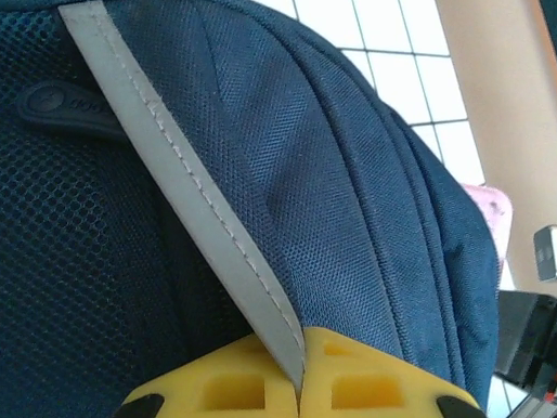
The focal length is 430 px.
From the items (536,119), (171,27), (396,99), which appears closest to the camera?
(171,27)

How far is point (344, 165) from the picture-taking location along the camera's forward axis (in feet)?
0.377

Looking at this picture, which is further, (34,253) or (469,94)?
(469,94)

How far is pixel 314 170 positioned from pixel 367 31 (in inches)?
19.02

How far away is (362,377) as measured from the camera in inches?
2.82

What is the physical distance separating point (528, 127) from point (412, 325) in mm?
647

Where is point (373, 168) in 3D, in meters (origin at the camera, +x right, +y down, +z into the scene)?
(0.027, -0.012, 0.121)

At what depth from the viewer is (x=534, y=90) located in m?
0.624

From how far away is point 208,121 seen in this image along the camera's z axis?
0.088 metres

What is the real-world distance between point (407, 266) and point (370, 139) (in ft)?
0.126

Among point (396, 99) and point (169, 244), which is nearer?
point (169, 244)

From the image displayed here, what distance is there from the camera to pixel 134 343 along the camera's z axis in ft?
0.325

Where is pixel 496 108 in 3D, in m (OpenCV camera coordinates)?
(0.349, -0.160, 0.667)

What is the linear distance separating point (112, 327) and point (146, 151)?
1.72 inches

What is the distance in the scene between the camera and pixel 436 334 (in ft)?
0.407

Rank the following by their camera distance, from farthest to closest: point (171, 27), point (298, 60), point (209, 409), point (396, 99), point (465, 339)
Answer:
point (396, 99)
point (465, 339)
point (298, 60)
point (171, 27)
point (209, 409)

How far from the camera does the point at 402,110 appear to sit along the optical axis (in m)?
0.543

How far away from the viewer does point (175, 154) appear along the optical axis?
80mm

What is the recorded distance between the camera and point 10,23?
9.1cm

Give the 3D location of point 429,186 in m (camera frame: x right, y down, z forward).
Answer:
(0.049, -0.007, 0.137)

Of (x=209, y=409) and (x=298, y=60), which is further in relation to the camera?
(x=298, y=60)
